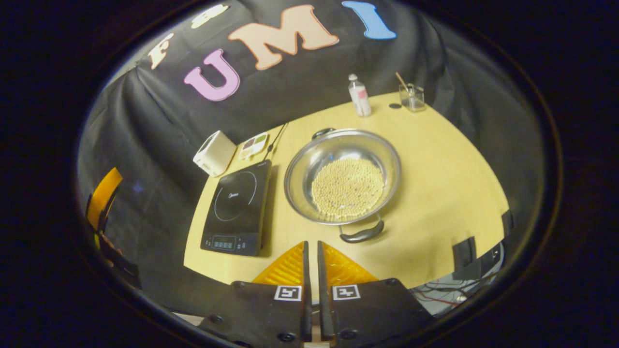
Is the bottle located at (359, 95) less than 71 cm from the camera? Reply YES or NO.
YES.
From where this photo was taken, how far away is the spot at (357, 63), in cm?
48.4 cm.
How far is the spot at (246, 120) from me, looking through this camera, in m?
0.760 m.
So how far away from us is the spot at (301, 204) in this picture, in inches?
15.0 in.
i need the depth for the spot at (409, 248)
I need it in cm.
24.5 cm.
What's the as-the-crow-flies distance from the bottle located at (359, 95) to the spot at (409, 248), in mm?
562 mm.
